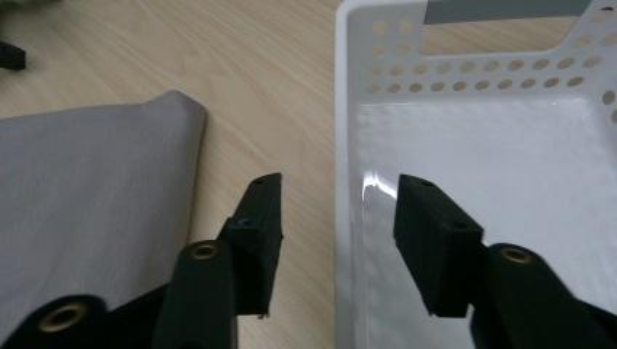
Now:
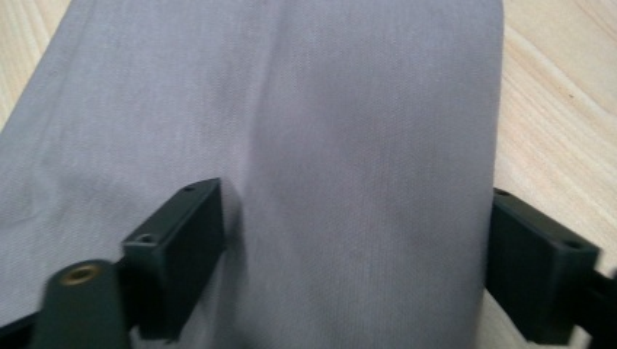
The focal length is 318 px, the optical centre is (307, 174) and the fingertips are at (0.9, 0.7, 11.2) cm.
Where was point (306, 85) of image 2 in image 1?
[87, 177]
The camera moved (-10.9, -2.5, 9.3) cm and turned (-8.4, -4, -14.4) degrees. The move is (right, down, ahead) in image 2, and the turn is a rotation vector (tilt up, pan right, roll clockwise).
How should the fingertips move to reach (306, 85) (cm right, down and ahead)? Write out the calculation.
In image 1: (87, 177)
Lens distortion: small
Without the rotation = (87, 177) rotated by (8.4, 4, 14.4) degrees = (126, 80)
Disparity in x = 126 - 306 = -180 px
Pixels from centre = 126 - 307 = -181 px
Depth = (focal length × move right - pixels from centre × move ahead) / disparity = (318 × (-10.9) - (-181) × 9.3) / (-180) = (-3466.2 - (-1683.3)) / (-180) = -1782.9 / (-180) = 9.9 cm
Right of the camera = (x - centre x) × depth / focal length = (306 - 307) × 9.9 / 318 = 0.0 cm
Down from the camera = (y - centre y) × depth / focal length = (85 - 174) × 9.9 / 318 = -2.8 cm
From the fingertips = (right, down, depth) - fingertips = (0.0, -2.8, 9.9) - (0.9, 0.7, 11.2) = (-0.9, -3.5, -1.3) cm
Between the fingers? no
